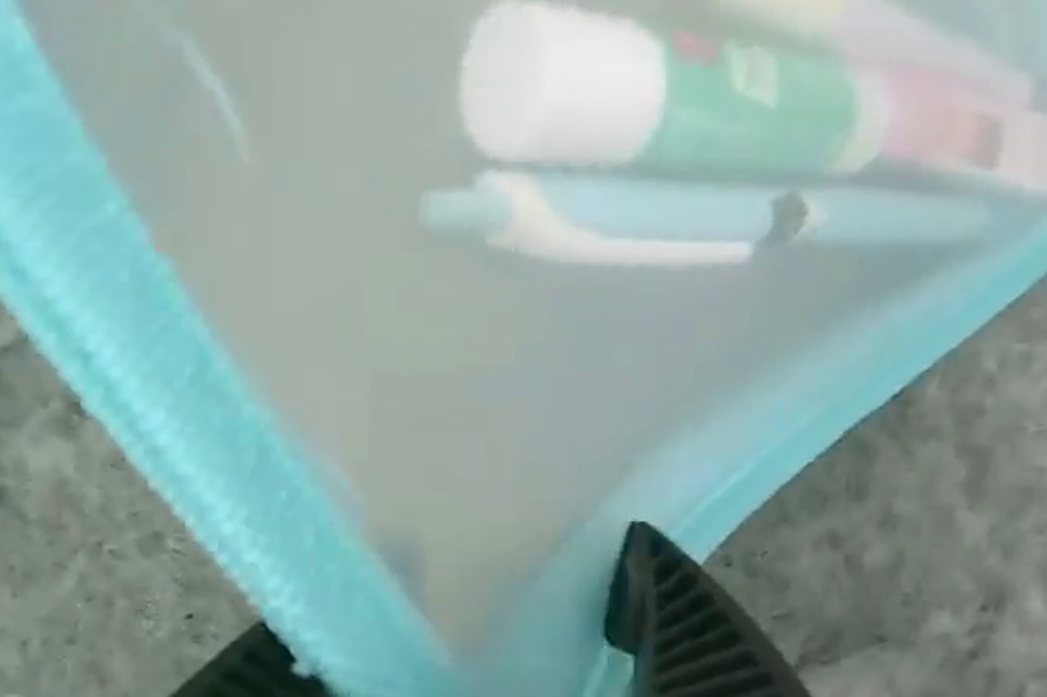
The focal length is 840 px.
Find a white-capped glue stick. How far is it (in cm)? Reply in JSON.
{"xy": [634, 86], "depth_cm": 16.2}
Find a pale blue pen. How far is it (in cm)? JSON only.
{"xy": [672, 212], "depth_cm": 16.8}
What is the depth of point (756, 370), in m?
0.172
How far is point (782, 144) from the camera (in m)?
0.169
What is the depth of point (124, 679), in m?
0.181
